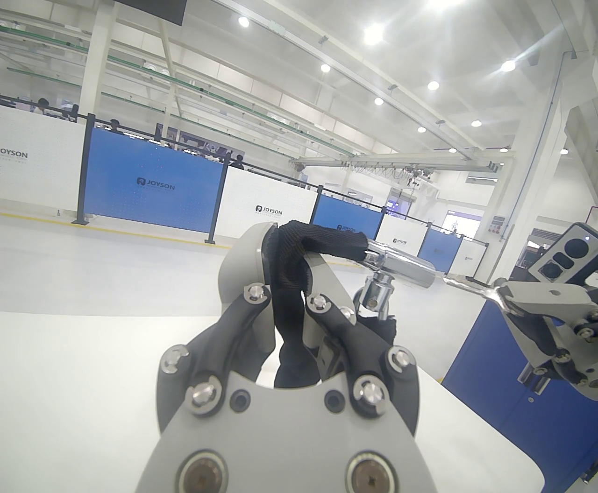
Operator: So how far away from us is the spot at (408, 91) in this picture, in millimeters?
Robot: 4194
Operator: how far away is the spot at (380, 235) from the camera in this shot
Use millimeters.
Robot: 4068
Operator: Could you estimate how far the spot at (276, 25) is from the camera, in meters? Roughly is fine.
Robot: 3.35
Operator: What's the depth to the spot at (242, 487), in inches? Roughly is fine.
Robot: 2
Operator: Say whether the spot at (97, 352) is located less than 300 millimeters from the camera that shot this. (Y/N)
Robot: N
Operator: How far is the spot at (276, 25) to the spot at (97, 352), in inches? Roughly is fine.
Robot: 187
